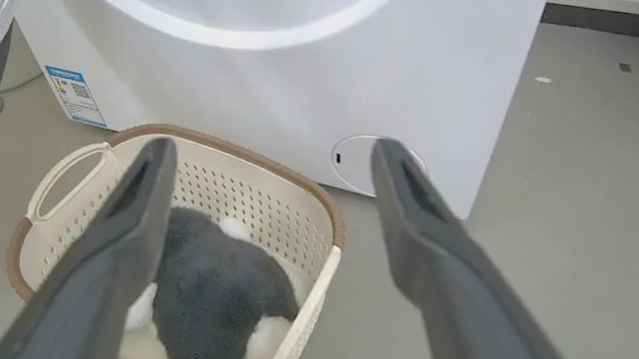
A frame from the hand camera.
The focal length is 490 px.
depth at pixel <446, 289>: 82 mm
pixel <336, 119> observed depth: 551 mm
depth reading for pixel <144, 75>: 597 mm
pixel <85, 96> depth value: 675 mm
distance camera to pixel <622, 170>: 710 mm
